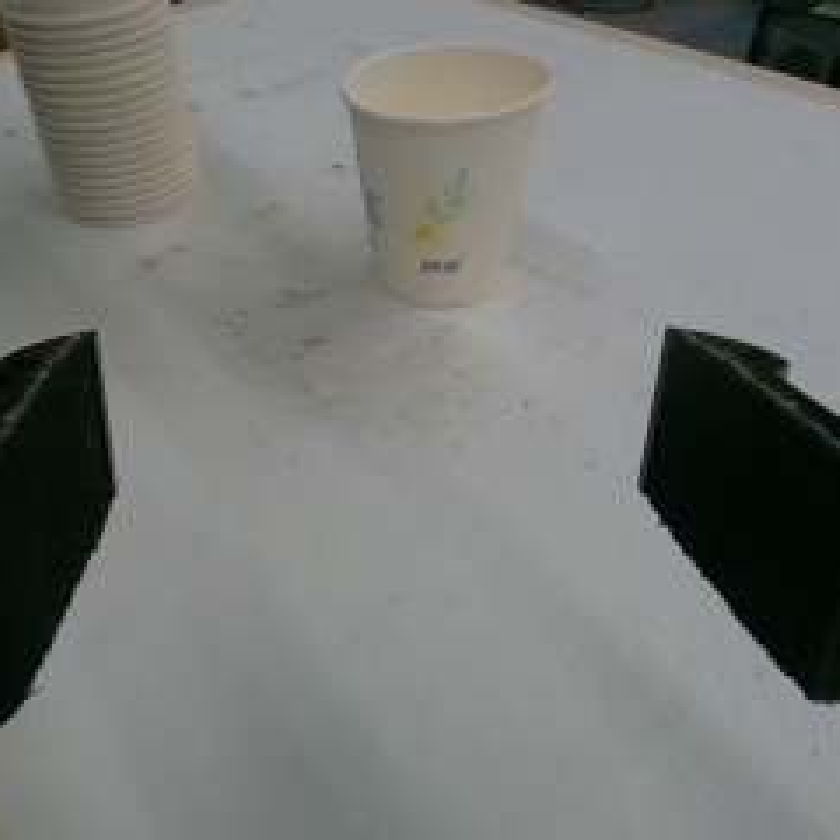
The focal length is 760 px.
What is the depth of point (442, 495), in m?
0.236
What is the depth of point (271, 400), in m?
0.271
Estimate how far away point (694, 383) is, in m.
0.099
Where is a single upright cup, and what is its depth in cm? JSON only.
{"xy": [449, 166], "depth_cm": 25.6}
